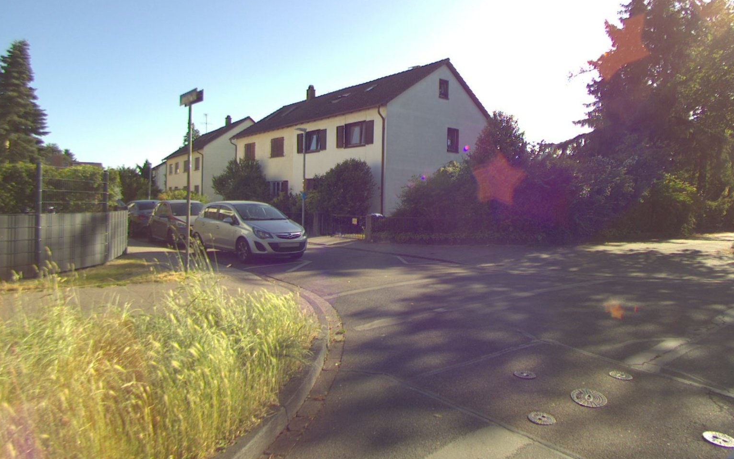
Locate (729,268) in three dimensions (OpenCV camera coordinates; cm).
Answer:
(933, 97, 1220)

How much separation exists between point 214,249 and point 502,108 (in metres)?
11.2

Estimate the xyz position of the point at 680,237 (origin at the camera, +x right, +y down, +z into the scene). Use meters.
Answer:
(13.78, 0.33, 20.77)

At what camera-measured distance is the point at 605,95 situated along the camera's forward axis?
27.1 metres

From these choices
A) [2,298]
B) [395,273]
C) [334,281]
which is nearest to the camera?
[2,298]

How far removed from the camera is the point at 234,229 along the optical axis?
11.9 metres

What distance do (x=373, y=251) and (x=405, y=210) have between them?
11.3 ft

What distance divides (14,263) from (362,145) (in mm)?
18504

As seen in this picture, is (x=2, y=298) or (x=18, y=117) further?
(x=18, y=117)

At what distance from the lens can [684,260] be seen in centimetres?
1329

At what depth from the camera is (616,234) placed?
19780 millimetres

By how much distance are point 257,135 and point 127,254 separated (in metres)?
23.8

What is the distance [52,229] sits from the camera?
27.6 ft

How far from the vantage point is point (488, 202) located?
639 inches

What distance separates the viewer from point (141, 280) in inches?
318

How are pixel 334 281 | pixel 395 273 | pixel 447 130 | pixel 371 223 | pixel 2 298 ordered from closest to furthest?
pixel 2 298 < pixel 334 281 < pixel 395 273 < pixel 371 223 < pixel 447 130

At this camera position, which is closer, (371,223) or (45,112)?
(371,223)

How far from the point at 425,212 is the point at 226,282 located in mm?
10292

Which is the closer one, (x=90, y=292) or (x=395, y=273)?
(x=90, y=292)

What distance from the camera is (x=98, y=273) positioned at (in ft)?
28.3

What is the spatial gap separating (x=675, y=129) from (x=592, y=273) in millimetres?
19609

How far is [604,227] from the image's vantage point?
753 inches

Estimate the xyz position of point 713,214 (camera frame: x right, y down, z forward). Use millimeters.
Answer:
(21156, -890, 28783)
